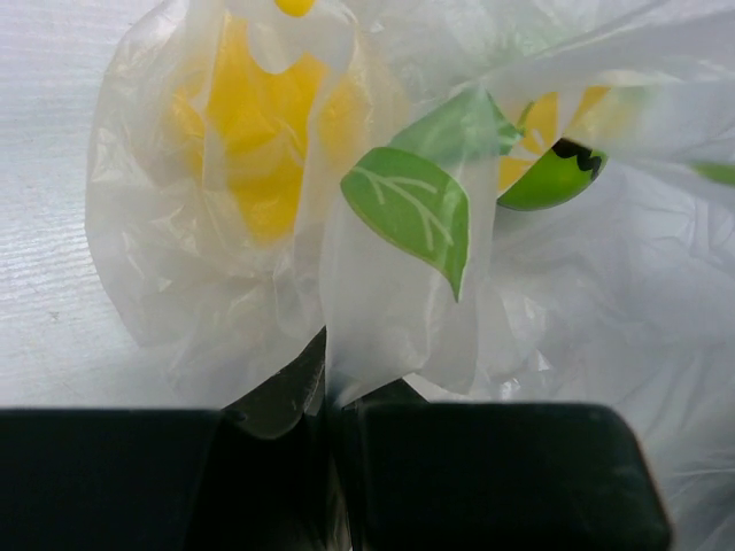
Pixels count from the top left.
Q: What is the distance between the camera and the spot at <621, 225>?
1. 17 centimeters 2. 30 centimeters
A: 2
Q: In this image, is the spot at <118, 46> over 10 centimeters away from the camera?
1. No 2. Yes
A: 2
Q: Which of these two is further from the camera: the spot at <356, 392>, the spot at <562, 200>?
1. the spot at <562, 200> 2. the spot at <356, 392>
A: 1
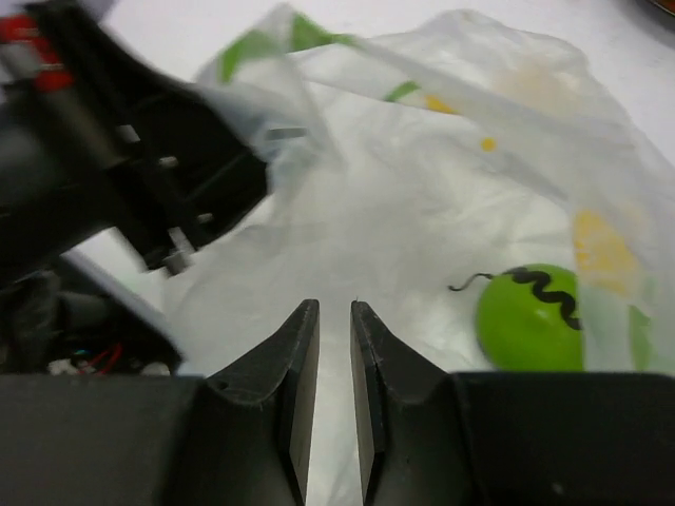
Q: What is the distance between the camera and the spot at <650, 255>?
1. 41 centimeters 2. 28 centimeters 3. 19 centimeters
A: 2
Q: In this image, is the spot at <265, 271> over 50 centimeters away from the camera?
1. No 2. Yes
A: 1
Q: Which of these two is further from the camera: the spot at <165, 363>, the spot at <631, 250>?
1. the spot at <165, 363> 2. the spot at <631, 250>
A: 1
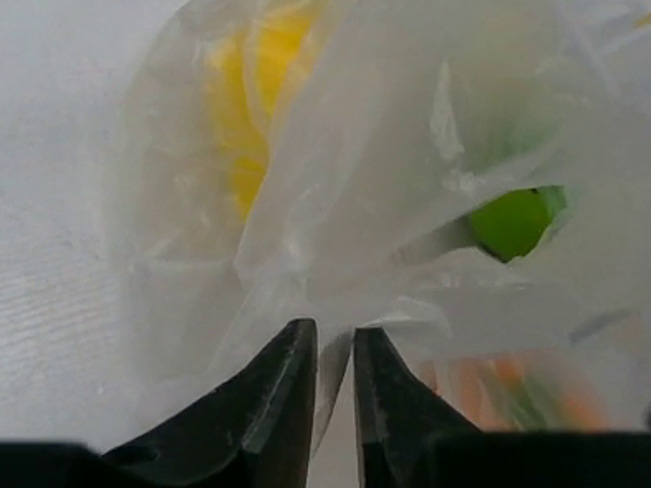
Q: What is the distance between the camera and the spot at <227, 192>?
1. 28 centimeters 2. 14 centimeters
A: 1
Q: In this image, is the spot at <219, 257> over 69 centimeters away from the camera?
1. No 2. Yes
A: 1
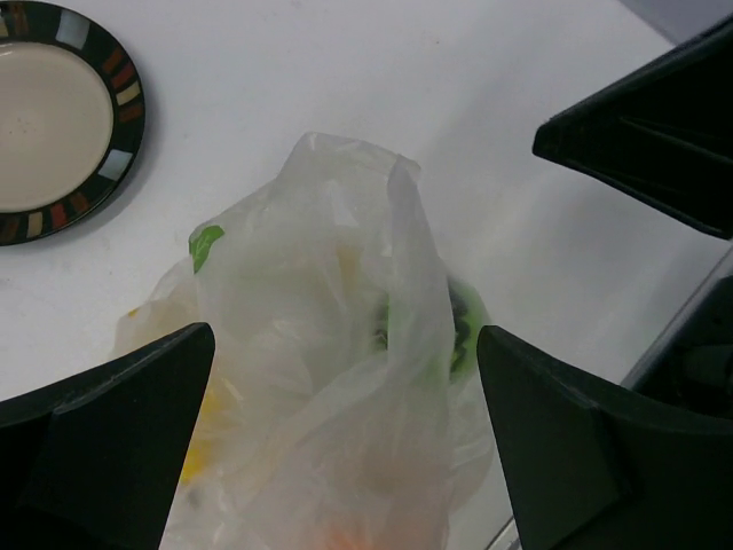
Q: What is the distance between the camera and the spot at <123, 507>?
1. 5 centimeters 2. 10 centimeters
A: 2
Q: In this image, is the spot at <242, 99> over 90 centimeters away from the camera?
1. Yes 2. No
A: 2
